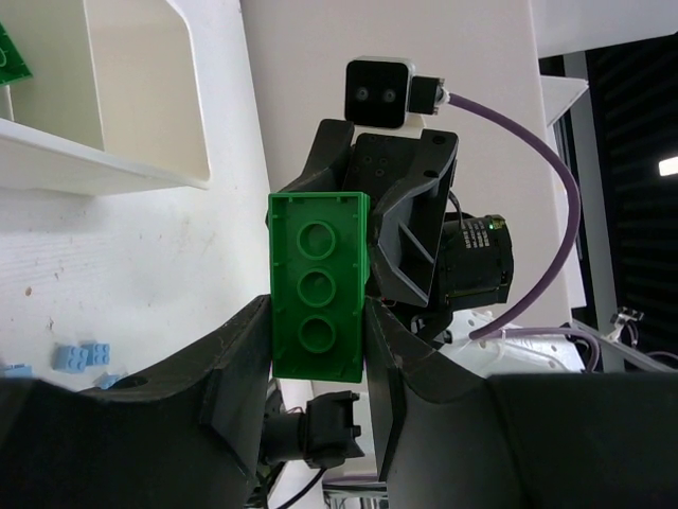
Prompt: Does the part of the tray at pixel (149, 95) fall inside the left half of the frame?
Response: yes

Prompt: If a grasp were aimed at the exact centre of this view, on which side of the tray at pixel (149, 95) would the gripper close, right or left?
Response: right

